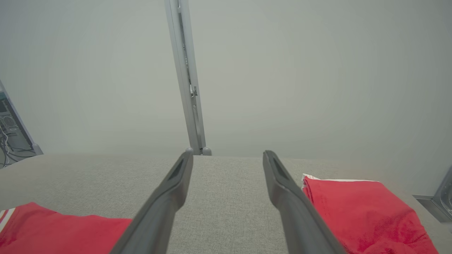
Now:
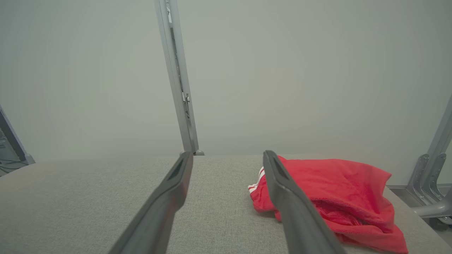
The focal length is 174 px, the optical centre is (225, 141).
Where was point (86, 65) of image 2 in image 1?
[91, 54]
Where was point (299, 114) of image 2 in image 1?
[318, 113]
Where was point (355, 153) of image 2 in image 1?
[379, 158]
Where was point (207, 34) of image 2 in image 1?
[218, 20]
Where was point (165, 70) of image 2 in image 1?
[172, 60]
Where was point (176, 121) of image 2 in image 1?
[183, 116]
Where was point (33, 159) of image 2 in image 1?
[40, 149]
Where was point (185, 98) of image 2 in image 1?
[193, 91]
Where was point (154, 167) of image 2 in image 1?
[154, 168]
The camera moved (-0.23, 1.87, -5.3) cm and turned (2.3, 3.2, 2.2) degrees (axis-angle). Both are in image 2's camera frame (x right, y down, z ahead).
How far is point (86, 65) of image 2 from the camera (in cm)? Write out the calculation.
Match in image 1: (91, 54)
Lens distortion: small
With the camera's turn undone = (91, 54) rotated by (-2.3, -3.2, -2.2) degrees = (74, 64)
Disparity in x = 74 - 86 = -12 px
Pixels from centre = 74 - 225 = -151 px
Depth = (focal length * move right - pixels from centre * move ahead) / disparity = (174 * (-0.23) - (-151) * (-5.3)) / (-12) = (-40.02 - 800.3) / (-12) = -840.32 / (-12) = 70.0 cm
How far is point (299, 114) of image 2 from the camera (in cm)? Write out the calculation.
Match in image 1: (318, 113)
Lens distortion: small
With the camera's turn undone = (318, 113) rotated by (-2.3, -3.2, -2.2) degrees = (304, 118)
Disparity in x = 304 - 299 = 5 px, too small to triangulate
Depth ~ 68.0 cm
